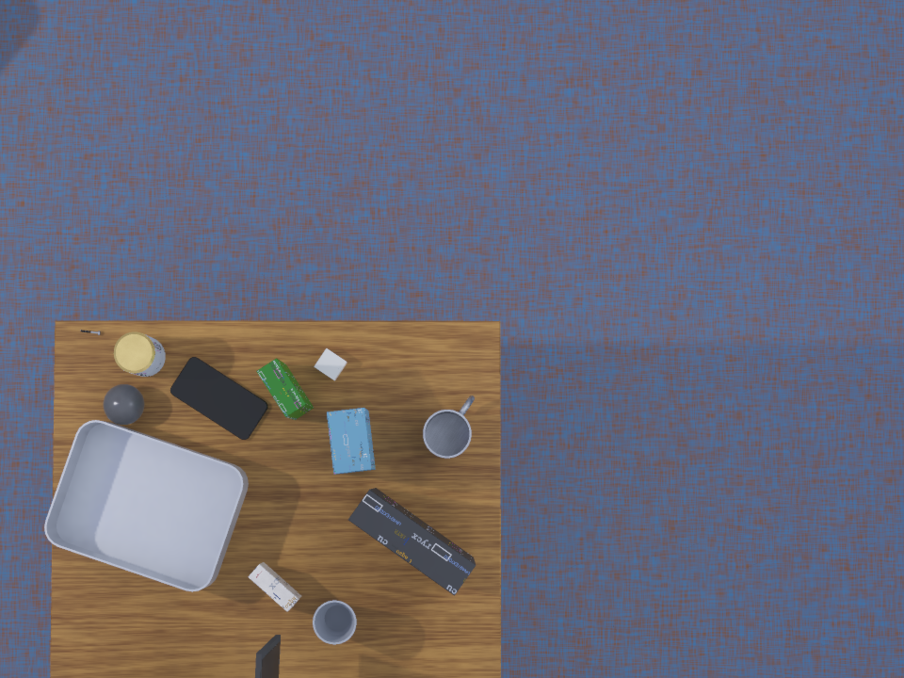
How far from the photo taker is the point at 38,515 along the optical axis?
3.885 metres

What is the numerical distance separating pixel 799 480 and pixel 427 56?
3.719 ft

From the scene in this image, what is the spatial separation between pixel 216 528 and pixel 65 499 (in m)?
0.252

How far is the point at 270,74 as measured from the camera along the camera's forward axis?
394.5 cm

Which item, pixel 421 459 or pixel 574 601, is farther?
pixel 574 601

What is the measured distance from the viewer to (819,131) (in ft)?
12.928

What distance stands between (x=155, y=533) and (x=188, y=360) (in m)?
0.289

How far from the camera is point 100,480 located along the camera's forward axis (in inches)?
126.01

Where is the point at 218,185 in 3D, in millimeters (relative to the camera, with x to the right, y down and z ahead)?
(-470, -308, 3930)

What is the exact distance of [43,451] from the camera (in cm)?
389.3

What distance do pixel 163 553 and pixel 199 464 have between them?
0.510ft

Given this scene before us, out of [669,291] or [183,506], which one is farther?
[669,291]

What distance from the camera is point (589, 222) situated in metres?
3.927

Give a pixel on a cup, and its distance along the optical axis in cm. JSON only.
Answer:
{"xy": [334, 621], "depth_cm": 318.5}

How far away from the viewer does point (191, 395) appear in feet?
10.516

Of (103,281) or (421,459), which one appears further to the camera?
(103,281)

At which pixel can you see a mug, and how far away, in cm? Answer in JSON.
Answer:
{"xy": [448, 431], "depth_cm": 320.7}

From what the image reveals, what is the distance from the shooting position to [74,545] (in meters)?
3.188

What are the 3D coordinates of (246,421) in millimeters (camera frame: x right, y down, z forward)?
(-338, 135, 3203)
